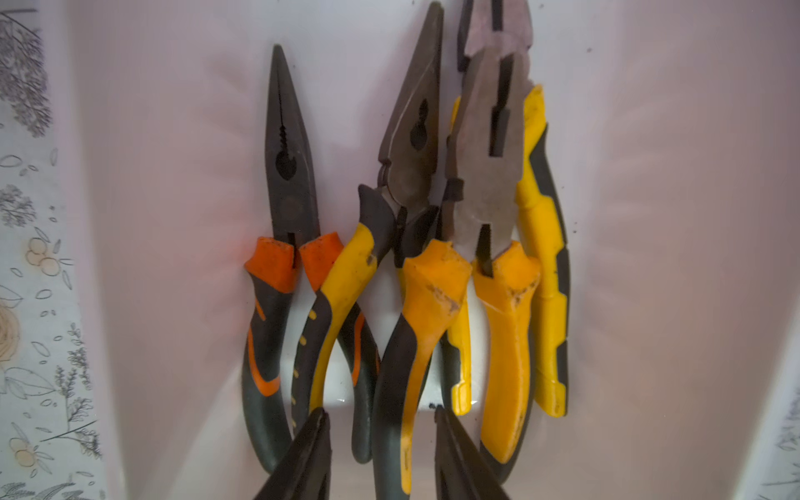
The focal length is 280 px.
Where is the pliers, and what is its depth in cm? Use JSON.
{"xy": [487, 138], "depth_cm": 8.9}
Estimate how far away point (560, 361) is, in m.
0.111
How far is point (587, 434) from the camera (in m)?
0.133
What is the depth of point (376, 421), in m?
0.091
